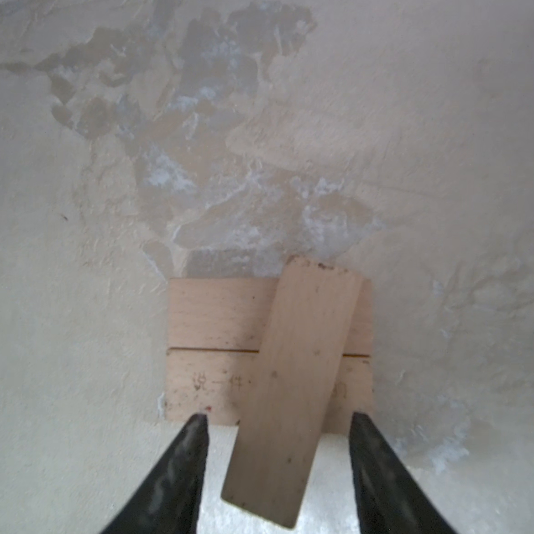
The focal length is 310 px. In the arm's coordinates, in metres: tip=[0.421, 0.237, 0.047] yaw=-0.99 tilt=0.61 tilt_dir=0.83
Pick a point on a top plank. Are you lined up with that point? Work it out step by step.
Top plank: pixel (297, 385)
Spot straight below the gripper: (275, 436)
Offset right in the picture ≈ 0.007 m
Offset up in the picture ≈ 0.014 m
Picture right, in the arm's axes = (cos(yaw), sin(yaw)) = (cos(-0.99), sin(-0.99)) = (0.549, -0.836)
Picture up, in the arm's axes = (-sin(yaw), cos(yaw)) = (0.836, 0.549)
Move = offset right · picture right + offset up · picture up = 0.007 · (0.549, -0.836) + 0.014 · (0.836, 0.549) = (0.016, 0.002) m
Goal = tip + move = (0.421, 0.237) + (0.016, 0.002) = (0.437, 0.239) m
Length of the move = √(0.016² + 0.002²) = 0.016 m
Lined up (within 0.02 m)? 0.016 < 0.02, so yes
